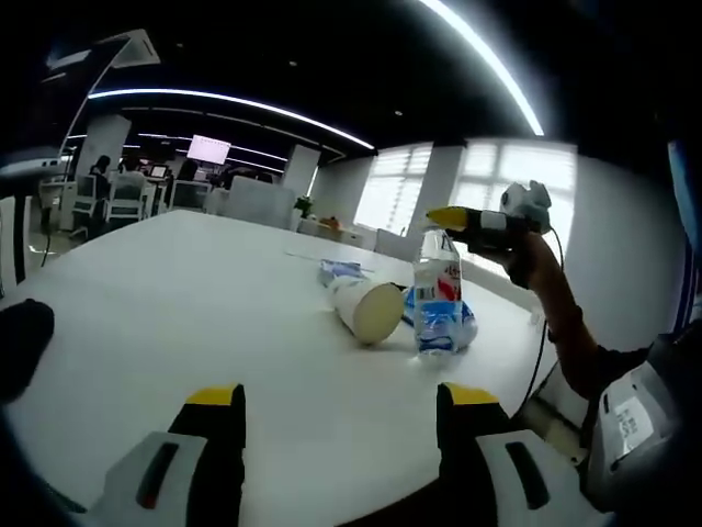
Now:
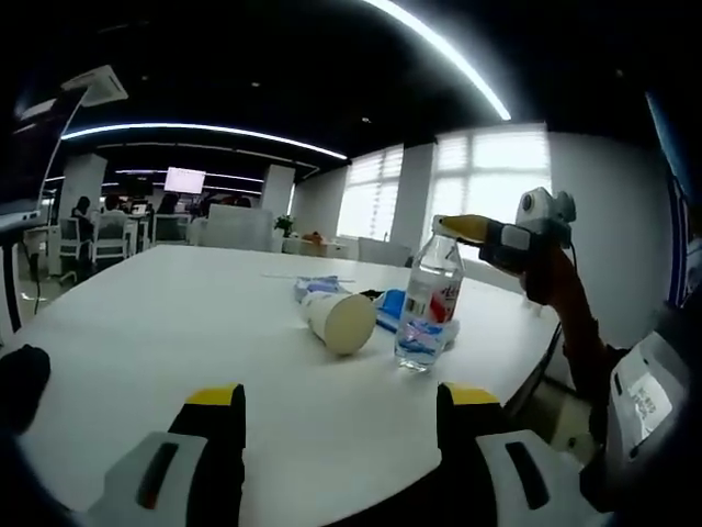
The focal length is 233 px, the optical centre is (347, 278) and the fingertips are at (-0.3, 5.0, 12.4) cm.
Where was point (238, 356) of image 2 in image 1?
[256, 335]
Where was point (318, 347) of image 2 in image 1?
[342, 333]
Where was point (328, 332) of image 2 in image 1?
[356, 319]
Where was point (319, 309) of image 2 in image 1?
[348, 295]
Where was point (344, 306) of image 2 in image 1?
[374, 296]
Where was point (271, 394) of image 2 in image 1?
[284, 380]
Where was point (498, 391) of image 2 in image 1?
[505, 398]
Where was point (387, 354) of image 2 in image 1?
[409, 347]
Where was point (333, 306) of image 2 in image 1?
[364, 295]
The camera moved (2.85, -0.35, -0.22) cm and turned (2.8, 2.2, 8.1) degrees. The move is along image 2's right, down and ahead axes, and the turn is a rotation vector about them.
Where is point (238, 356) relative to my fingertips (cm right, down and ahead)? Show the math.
Same point in image 1: (256, 335)
Lens distortion: too large to triangulate
Depth by eye ≈ 22.2 cm
Right of the camera ≈ -11.8 cm
Down from the camera ≈ 8.4 cm
From the fingertips = (right, down, depth) - fingertips = (-11.8, 8.4, 22.2) - (-0.3, 5.0, 12.4) = (-11.5, 3.4, 9.8) cm
If I closed now, would that point be between the fingertips? no
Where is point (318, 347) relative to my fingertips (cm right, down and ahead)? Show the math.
Same point in image 1: (342, 333)
Lens distortion: small
Corrected for the turn = (342, 333) rotated by (-2.8, -2.2, -8.1) degrees = (342, 346)
Disparity in x = 342 - 318 = 24 px
Pixels from centre = 342 - 347 = -5 px
Depth = (focal length × move right - pixels from centre × move ahead) / disparity = (233 × 2.85 - (-5) × (-0.22)) / 24 = (664.05 - 1.1) / 24 = 662.95 / 24 = 27.6 cm
Right of the camera ≈ -3.6 cm
Down from the camera ≈ 8.5 cm
From the fingertips = (right, down, depth) - fingertips = (-3.6, 8.5, 27.6) - (-0.3, 5.0, 12.4) = (-3.3, 3.5, 15.2) cm
If I closed now, would that point be between the fingertips? no
